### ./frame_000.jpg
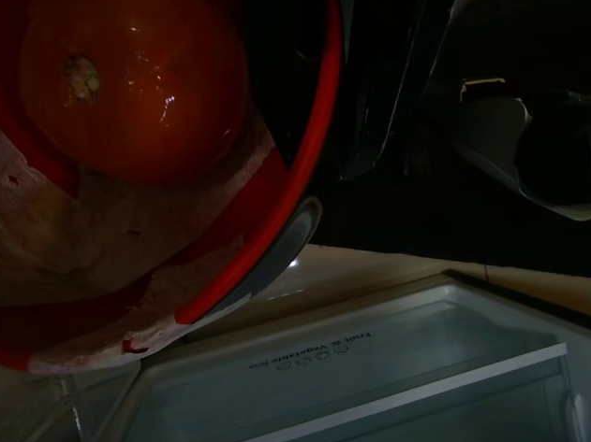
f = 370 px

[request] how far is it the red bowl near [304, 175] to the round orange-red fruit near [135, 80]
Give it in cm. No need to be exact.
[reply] Around 5 centimeters
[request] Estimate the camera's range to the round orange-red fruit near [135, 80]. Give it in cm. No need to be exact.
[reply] Around 8 centimeters
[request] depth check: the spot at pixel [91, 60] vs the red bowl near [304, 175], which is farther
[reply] The spot at pixel [91, 60]
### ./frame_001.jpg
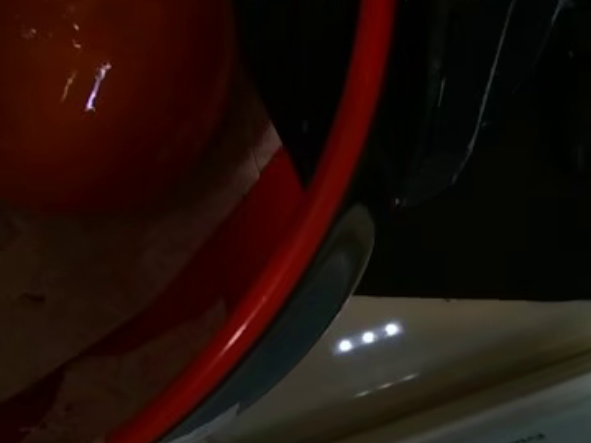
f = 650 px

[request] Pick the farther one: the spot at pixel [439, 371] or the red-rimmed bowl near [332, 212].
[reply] The spot at pixel [439, 371]
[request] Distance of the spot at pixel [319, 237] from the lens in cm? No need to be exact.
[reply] Around 6 centimeters
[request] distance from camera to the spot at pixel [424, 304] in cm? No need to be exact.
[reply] Around 67 centimeters
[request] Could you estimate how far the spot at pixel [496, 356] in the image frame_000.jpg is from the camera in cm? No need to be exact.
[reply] Around 36 centimeters
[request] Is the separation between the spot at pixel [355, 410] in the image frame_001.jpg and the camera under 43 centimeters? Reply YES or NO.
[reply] NO
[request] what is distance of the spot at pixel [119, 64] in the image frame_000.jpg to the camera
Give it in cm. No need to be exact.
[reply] Around 8 centimeters
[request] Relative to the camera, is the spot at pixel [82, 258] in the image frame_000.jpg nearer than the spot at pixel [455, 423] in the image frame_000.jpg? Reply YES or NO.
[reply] YES
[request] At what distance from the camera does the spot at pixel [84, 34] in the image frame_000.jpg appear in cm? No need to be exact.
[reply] Around 9 centimeters
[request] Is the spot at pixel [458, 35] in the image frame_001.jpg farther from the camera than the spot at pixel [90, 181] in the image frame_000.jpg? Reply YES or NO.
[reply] NO
